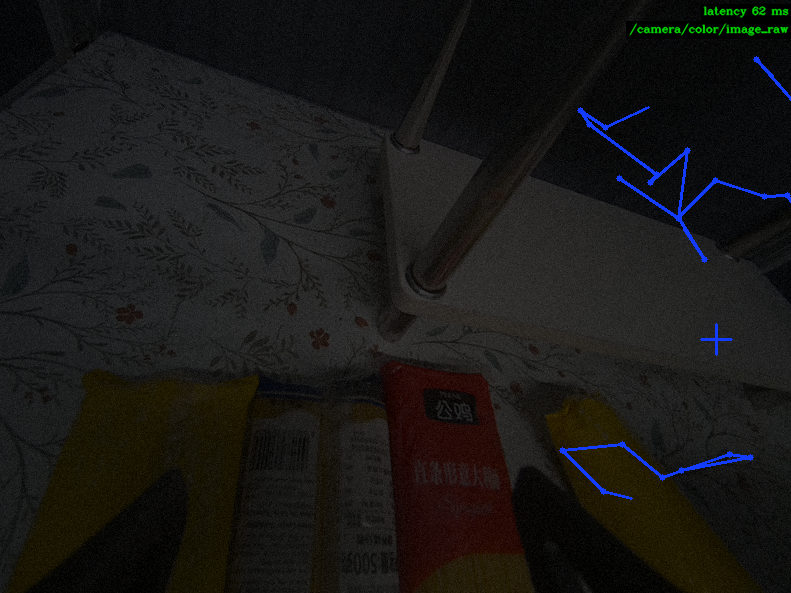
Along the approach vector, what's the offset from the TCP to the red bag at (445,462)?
3.0 in in the pointing direction.
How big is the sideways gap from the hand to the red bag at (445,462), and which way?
2.3 in to the right to line up with the red bag at (445,462).
